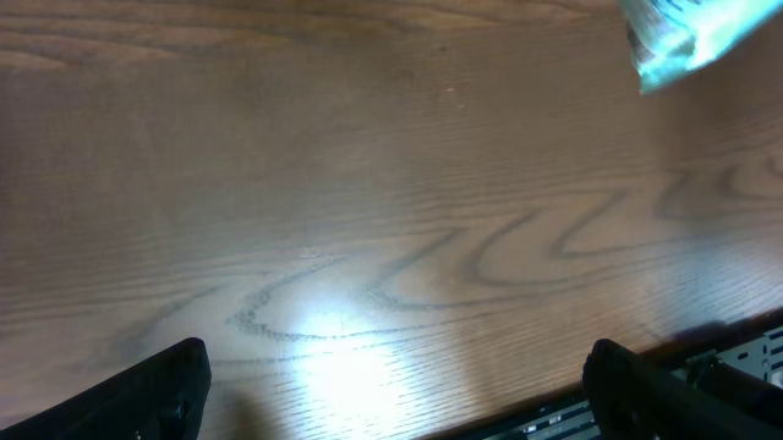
Along the line the hand is pointing, how far ahead of the fingertips does the teal packet lie (m)?
Answer: Approximately 0.101 metres.
Where do I need to move, side to side and up and down, to be pointing at the teal packet (m)?
Answer: Just 0.114 metres to the right and 0.071 metres up.
